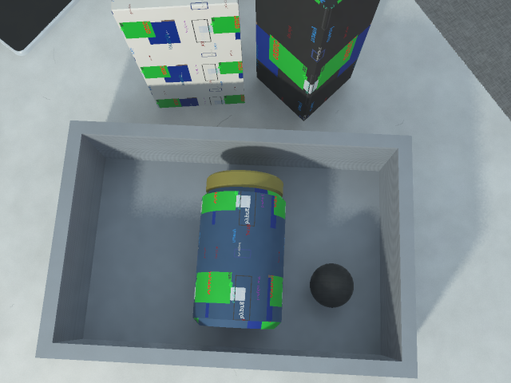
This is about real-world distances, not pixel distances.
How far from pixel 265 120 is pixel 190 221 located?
0.131 m

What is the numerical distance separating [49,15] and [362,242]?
0.409m

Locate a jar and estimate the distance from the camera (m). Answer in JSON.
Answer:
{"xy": [240, 251], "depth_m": 0.412}

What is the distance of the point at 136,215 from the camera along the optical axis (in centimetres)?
49.8

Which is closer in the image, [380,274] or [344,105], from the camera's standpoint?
[380,274]

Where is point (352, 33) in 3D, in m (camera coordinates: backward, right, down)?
(-0.414, 0.079, -0.130)

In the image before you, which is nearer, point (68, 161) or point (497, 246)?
point (68, 161)

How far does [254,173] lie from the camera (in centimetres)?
43.2

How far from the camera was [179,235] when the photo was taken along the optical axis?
1.617 feet

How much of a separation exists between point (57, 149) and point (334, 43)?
30.1 cm

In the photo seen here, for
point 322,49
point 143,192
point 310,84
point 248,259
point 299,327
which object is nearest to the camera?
point 322,49

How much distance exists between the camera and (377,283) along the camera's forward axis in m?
0.480

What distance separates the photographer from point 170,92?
0.492 metres

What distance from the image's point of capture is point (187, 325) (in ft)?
1.550

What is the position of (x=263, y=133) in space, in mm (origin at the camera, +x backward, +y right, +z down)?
(-441, 7, -51)

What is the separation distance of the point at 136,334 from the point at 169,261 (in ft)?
0.242

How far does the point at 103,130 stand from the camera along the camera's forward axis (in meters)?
0.443

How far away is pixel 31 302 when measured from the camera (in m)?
0.482
